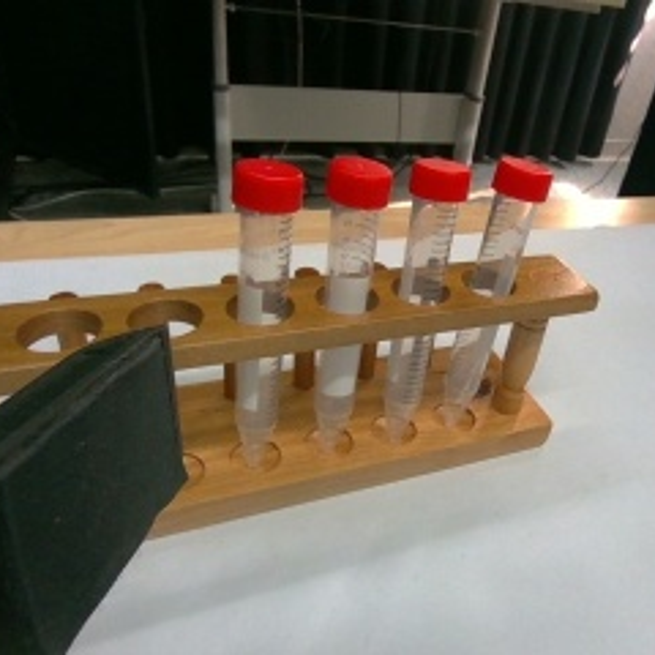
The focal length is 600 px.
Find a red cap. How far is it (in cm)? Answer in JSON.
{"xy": [358, 176], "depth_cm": 18.6}
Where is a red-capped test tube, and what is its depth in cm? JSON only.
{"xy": [268, 181], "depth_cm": 17.2}
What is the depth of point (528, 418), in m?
0.280
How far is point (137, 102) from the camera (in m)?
1.423
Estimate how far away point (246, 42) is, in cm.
183.9
